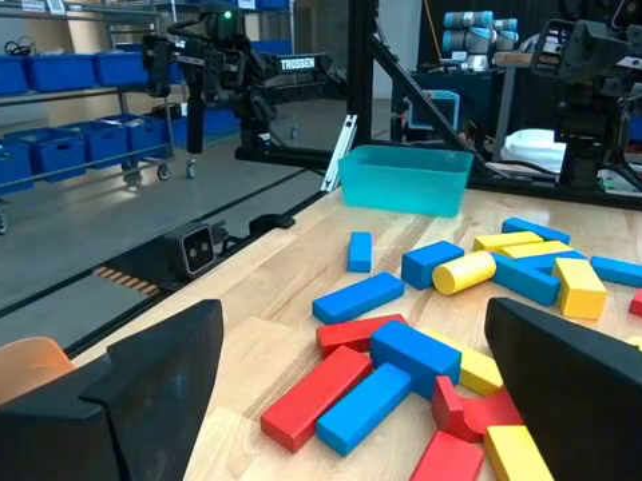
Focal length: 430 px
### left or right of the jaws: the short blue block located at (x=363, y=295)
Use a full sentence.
For alignment with the short blue block located at (x=363, y=295), the direction of travel is right.

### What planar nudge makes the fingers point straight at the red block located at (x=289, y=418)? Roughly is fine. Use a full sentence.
The horizontal and vertical correction to target the red block located at (x=289, y=418) is 3 centimetres to the left and 14 centimetres down.

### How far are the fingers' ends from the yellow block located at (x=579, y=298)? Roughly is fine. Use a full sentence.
The yellow block located at (x=579, y=298) lies roughly 35 centimetres from the fingertips.

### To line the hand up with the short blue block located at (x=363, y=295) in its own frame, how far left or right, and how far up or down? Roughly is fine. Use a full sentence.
Aligning the claw with the short blue block located at (x=363, y=295) in gripper coordinates takes 3 centimetres to the right and 13 centimetres down.

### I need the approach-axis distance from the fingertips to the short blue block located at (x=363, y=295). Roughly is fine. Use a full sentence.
The along-axis distance from the fingertips to the short blue block located at (x=363, y=295) works out to 27 centimetres.

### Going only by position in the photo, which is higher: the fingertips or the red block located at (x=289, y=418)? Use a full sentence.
In the photo, the fingertips appear higher than the red block located at (x=289, y=418).

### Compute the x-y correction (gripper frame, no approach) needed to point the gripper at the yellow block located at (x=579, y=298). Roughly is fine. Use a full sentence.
To center the yellow block located at (x=579, y=298) on the tool axis, the gripper moves 22 centimetres to the right and 12 centimetres down.

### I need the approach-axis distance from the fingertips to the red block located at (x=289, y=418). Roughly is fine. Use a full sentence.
Depth-wise, along the approach, the red block located at (x=289, y=418) lies in front of the fingers by 12 centimetres.

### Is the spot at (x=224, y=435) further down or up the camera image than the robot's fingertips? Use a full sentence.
In the camera image, the spot at (x=224, y=435) appears further down.

